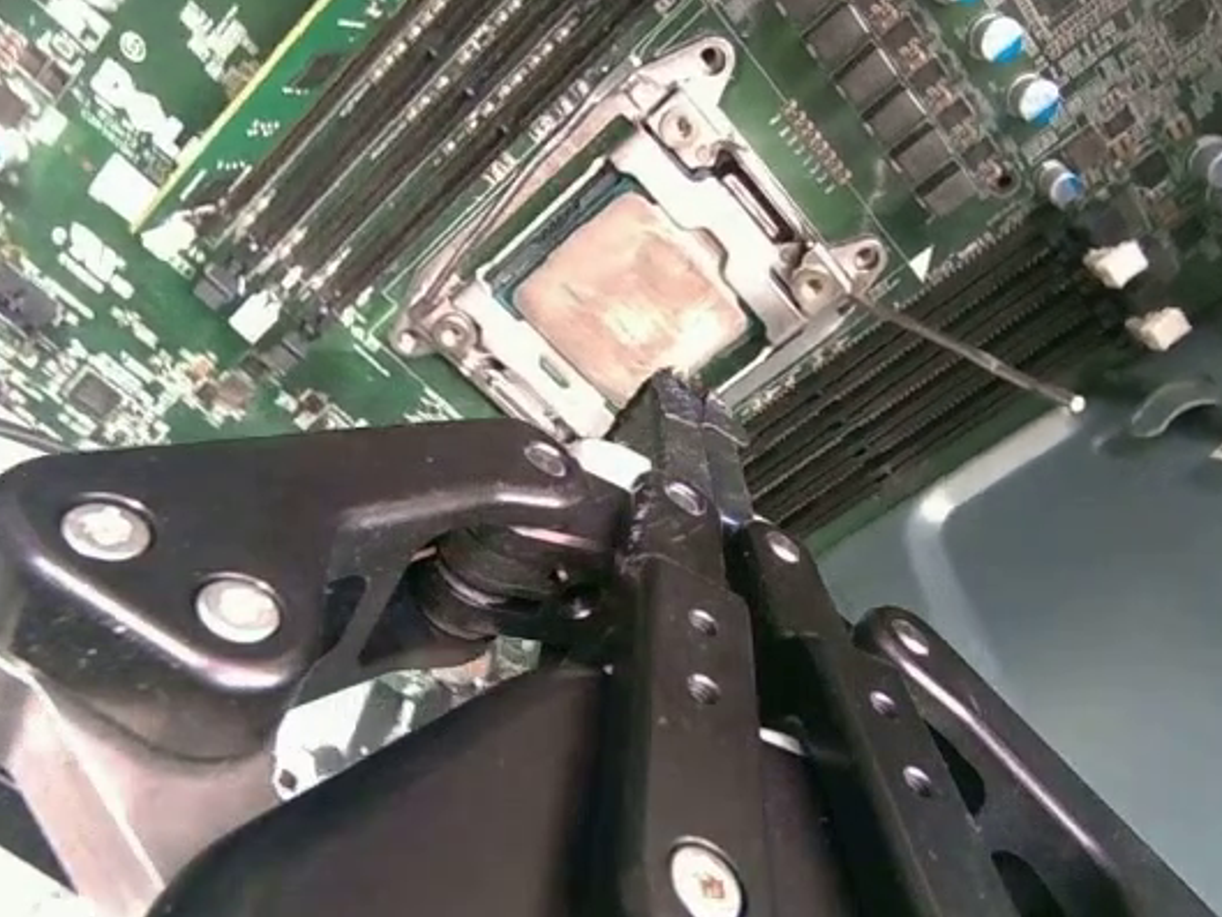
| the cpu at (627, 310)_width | 0.043 metres |
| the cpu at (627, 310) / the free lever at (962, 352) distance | 0.080 metres |
